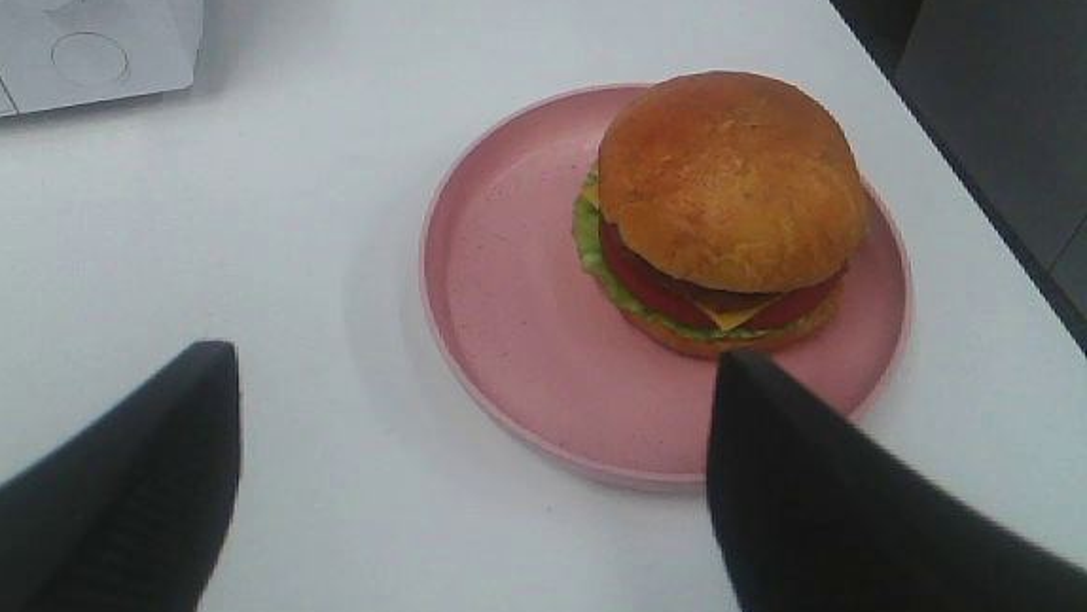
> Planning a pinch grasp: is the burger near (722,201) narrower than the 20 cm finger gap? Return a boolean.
True
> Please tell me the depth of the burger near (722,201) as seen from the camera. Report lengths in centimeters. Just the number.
34.3
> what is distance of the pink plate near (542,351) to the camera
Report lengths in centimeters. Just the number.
40.0
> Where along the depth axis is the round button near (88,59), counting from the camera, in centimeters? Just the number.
48.4
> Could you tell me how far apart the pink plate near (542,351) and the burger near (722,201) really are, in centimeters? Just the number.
10.6
